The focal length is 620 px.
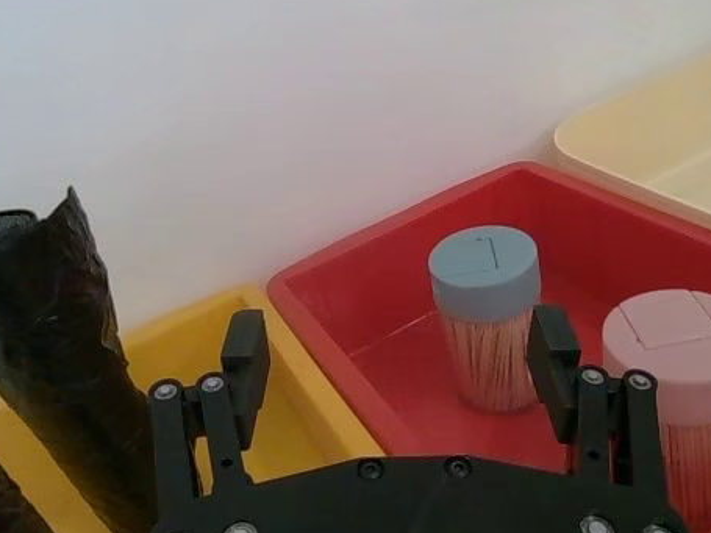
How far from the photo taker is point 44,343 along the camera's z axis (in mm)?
233

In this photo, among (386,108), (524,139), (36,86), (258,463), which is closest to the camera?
(36,86)

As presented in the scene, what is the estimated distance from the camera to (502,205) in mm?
394

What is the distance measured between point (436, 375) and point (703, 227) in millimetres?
160

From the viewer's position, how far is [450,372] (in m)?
0.352

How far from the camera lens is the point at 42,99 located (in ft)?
0.923

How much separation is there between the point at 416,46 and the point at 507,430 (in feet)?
0.722

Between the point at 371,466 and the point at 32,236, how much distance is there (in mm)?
164

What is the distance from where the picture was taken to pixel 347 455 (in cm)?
22.9

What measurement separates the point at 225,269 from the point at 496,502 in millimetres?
258

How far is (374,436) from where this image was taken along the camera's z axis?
0.231 metres

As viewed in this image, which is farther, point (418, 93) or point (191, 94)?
point (418, 93)

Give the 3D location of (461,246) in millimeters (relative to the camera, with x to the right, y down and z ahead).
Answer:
(53, -10, 306)

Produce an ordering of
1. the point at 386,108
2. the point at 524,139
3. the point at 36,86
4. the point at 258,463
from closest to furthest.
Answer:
the point at 36,86, the point at 258,463, the point at 386,108, the point at 524,139

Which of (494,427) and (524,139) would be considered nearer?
(494,427)

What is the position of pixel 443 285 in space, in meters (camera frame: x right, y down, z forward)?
(0.041, 0.009, 0.286)

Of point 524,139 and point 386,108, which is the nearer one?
point 386,108

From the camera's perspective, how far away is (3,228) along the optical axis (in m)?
0.228

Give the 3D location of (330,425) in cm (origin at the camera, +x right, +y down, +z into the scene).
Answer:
(-1.0, 6.2, 24.1)

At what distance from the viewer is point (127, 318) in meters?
0.326

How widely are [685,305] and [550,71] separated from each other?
256 mm

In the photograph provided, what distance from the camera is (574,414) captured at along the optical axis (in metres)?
0.146

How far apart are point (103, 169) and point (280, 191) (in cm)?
9.2
